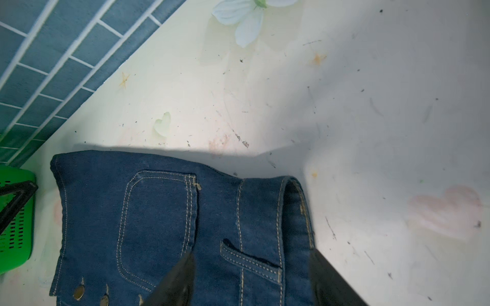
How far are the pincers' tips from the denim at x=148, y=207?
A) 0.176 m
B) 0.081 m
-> A
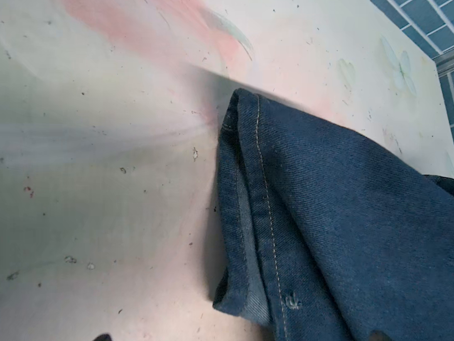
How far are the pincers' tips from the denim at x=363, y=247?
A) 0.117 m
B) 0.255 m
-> A
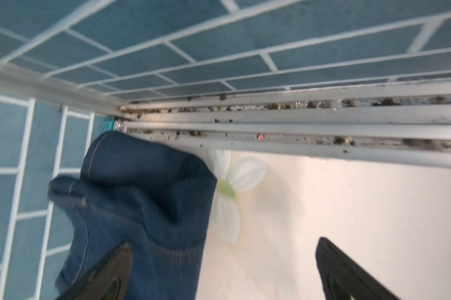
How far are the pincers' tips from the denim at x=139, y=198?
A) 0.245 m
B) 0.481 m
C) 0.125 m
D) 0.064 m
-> C
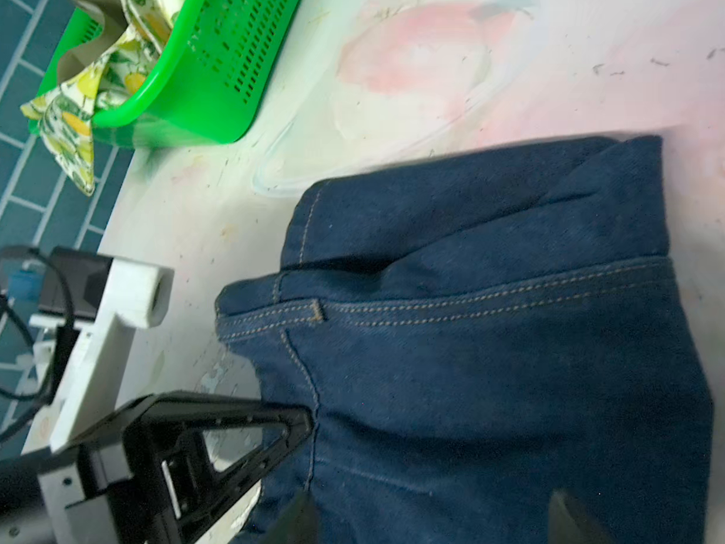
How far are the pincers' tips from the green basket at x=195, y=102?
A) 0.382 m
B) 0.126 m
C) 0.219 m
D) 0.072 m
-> A
